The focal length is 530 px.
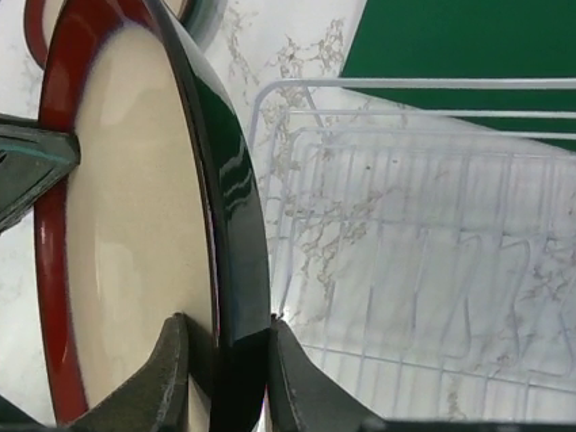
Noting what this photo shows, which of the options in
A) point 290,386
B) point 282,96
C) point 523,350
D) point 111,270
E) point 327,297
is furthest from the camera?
point 282,96

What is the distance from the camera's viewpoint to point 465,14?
454mm

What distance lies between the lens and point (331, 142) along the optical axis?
19.28 inches

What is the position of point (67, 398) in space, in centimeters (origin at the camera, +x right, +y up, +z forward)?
(-10.6, -8.8, 24.1)

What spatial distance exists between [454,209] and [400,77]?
12.2 cm

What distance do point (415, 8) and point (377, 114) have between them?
0.091 m

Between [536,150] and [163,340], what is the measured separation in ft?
1.316

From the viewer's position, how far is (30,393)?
20.53 inches

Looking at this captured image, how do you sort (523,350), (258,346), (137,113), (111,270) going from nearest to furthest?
(258,346) → (137,113) → (111,270) → (523,350)

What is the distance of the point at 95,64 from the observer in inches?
8.22

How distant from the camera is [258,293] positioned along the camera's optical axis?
11.8 cm

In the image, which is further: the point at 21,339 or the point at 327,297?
the point at 21,339

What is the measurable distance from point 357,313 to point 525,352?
0.426 feet

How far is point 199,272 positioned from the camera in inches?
5.82

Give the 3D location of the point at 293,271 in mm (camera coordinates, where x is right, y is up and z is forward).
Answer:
(4, -50, 474)

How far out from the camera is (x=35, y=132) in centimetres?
23.7

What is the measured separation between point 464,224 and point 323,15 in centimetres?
23.6

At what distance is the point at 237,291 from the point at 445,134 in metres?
0.381

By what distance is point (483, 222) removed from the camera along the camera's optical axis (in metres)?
0.440

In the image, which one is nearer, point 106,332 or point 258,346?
point 258,346

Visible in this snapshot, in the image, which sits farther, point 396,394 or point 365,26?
point 365,26

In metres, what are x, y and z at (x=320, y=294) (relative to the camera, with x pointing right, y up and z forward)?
(0.028, -0.069, 0.463)

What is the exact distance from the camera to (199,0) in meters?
0.532
